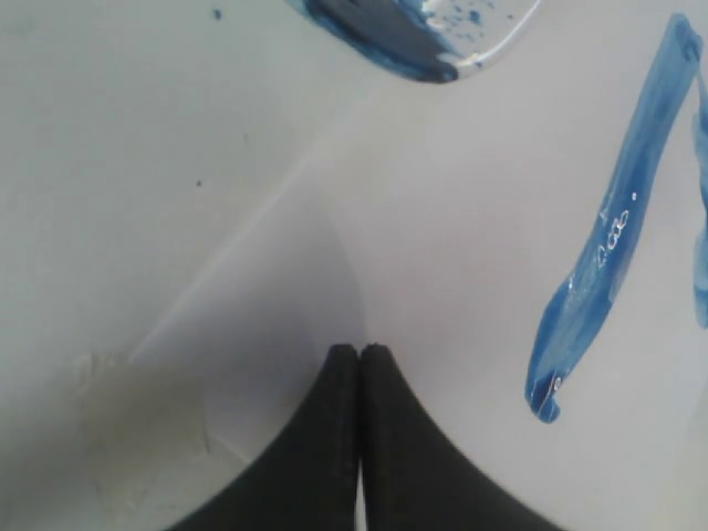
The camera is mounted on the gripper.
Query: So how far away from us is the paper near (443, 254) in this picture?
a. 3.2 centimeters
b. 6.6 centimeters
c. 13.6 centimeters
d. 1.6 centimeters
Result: c. 13.6 centimeters
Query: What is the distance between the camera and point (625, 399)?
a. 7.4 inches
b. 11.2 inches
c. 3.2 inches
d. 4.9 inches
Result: a. 7.4 inches
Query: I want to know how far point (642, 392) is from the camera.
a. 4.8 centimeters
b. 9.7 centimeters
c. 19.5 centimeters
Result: c. 19.5 centimeters
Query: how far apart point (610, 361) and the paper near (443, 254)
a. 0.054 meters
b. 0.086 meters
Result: b. 0.086 meters
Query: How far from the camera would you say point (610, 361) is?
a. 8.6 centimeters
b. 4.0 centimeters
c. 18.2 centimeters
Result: c. 18.2 centimeters
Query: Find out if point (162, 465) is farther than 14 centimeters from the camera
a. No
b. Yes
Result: a. No
